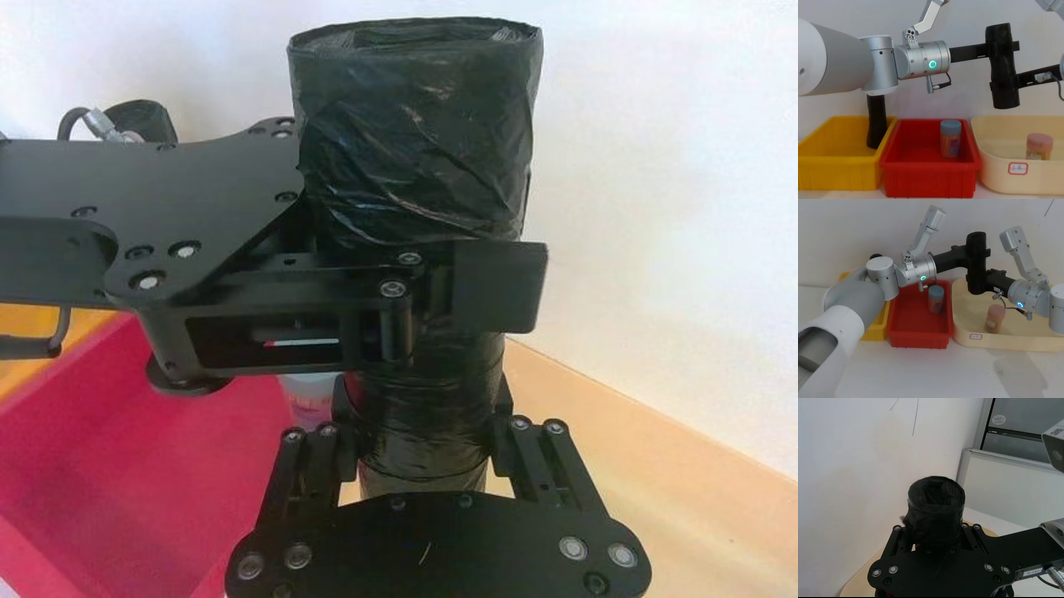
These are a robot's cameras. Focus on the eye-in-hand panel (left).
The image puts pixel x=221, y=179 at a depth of 110 millimetres.
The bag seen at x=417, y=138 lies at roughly 87 millimetres from the camera.
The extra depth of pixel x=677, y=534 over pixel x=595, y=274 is 40 millimetres.
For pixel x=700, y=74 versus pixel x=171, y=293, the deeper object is pixel x=700, y=74.
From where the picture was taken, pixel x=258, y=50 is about 304 millimetres away.
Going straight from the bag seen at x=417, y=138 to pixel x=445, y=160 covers 7 millimetres.
